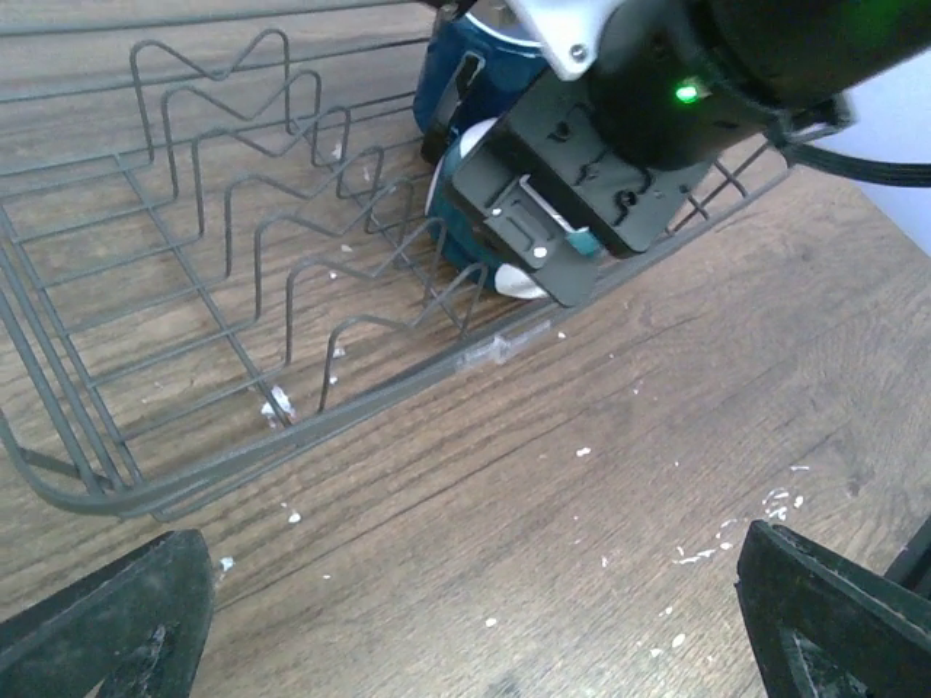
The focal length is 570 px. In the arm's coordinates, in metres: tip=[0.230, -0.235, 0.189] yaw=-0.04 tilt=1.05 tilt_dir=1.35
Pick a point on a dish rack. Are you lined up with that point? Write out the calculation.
Dish rack: at (227, 287)
Where the gripper would land, going straight down: (350, 662)
Gap right in the image: about -0.088 m
Gap up in the image: about 0.180 m
Image right, in the arm's axes = (cos(yaw), sin(yaw)) = (cos(-0.04), sin(-0.04)) = (0.999, -0.040)
Image up, in the arm's axes = (-sin(yaw), cos(yaw)) = (0.040, 0.999)
Move = gap right * image right + gap up * image up = -0.088 * (0.999, -0.040) + 0.180 * (0.040, 0.999) = (-0.081, 0.183) m
Goal = tip + move = (0.230, -0.235) + (-0.081, 0.183) = (0.149, -0.052) m
Length of the move = sqrt((-0.081)^2 + 0.183^2) = 0.200 m
Lined up (within 0.02 m)? 0.200 >= 0.02, so no
